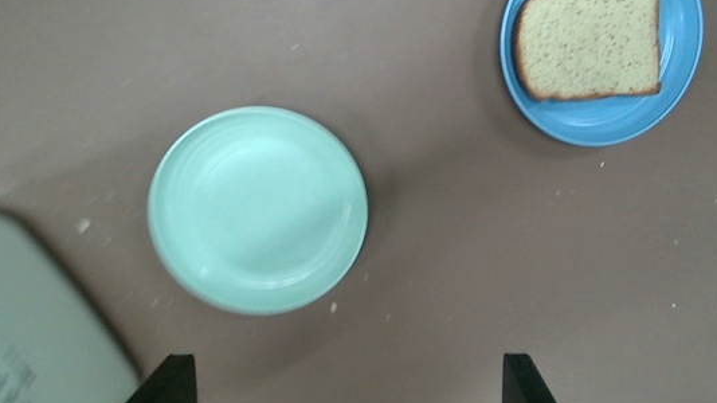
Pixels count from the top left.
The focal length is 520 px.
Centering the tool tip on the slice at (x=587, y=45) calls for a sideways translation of 19.6 centimetres to the right.
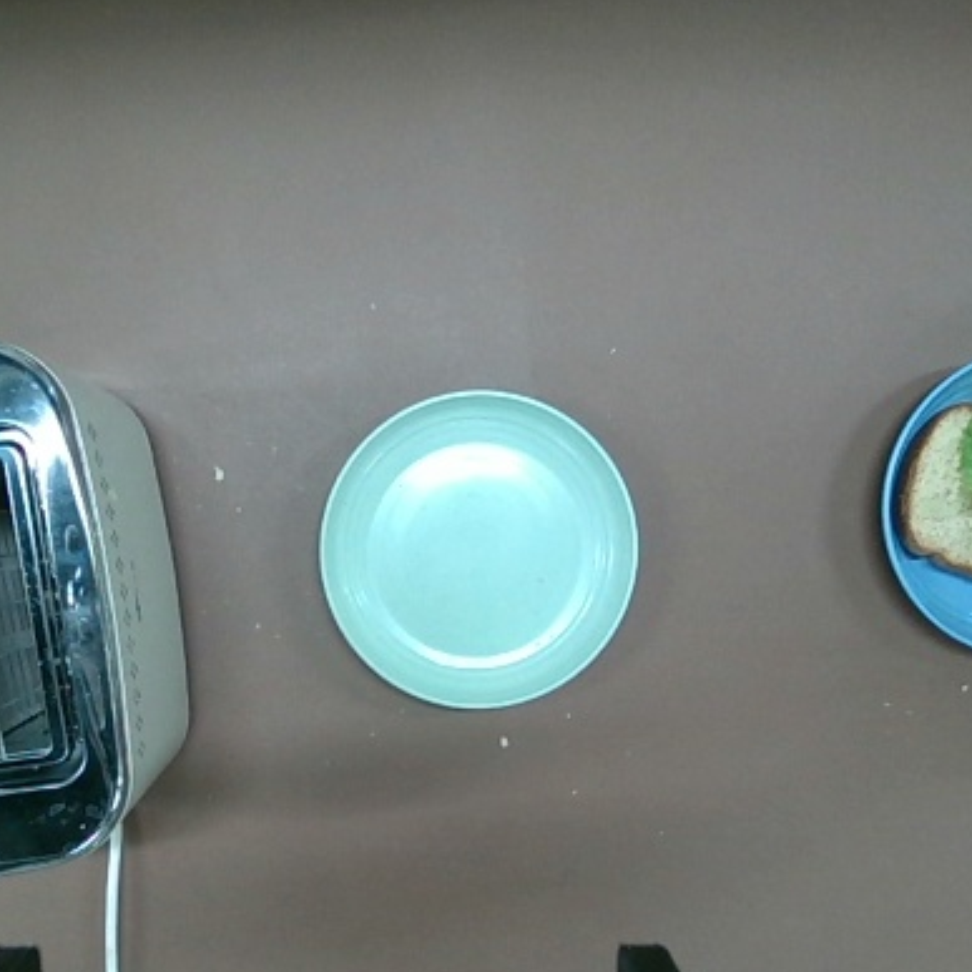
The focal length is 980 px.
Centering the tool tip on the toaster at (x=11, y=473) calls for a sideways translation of 16.2 centimetres to the left.
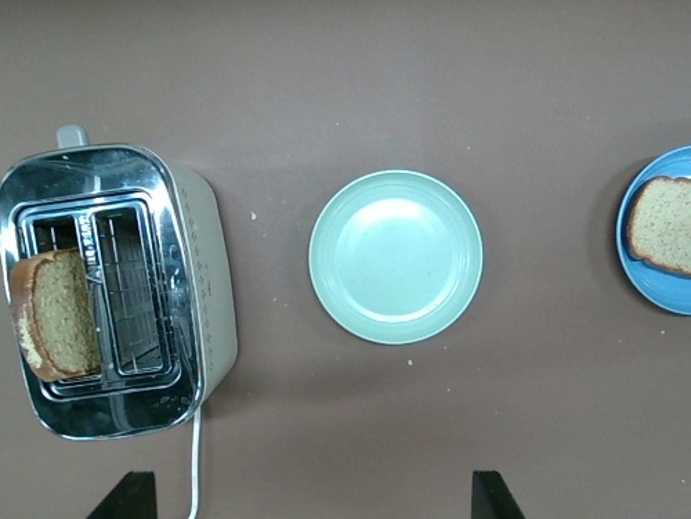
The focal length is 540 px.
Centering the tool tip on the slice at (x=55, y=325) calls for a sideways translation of 22.4 centimetres to the left.
